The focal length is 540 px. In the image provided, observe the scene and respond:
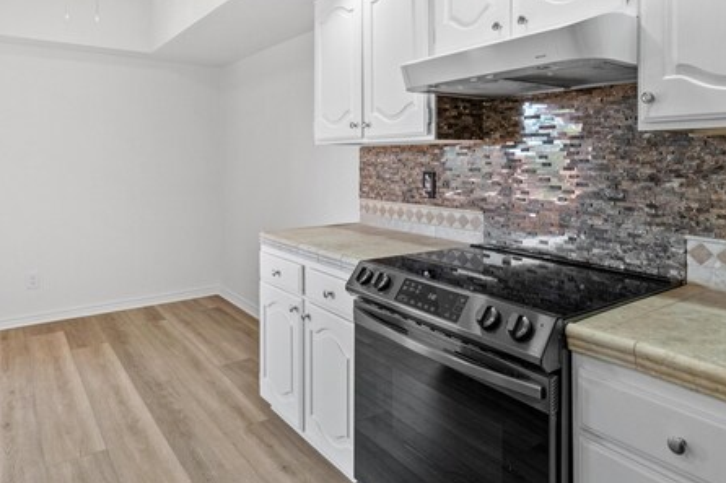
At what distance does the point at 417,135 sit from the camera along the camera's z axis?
2153 millimetres

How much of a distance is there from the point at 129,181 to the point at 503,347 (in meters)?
4.13

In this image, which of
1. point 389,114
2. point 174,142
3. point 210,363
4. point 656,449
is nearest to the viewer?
point 656,449

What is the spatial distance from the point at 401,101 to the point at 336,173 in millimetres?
1259

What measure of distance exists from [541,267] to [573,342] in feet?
2.20

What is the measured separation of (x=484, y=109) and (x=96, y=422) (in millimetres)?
2410

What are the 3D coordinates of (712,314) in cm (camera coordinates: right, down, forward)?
(85, 18, 134)

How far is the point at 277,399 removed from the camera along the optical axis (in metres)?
2.68

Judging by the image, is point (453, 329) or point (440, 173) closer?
point (453, 329)

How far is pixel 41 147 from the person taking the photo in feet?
13.7

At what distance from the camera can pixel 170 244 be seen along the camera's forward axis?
491 centimetres

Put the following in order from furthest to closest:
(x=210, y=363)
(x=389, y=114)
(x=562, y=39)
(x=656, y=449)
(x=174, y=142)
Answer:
(x=174, y=142) > (x=210, y=363) > (x=389, y=114) > (x=562, y=39) > (x=656, y=449)

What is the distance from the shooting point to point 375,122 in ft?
7.67

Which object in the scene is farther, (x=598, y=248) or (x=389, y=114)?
(x=389, y=114)

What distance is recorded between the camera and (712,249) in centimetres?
160

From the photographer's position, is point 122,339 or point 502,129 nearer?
point 502,129

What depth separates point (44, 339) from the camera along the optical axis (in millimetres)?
3951

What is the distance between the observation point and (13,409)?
113 inches

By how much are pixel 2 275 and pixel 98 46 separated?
6.31 feet

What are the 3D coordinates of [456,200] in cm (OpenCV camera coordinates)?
(43, -19, 249)

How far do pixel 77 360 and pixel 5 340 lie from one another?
32.1 inches

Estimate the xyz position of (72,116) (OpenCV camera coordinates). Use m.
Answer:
(-2.35, -1.01, 4.28)

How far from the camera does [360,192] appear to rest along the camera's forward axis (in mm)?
3140
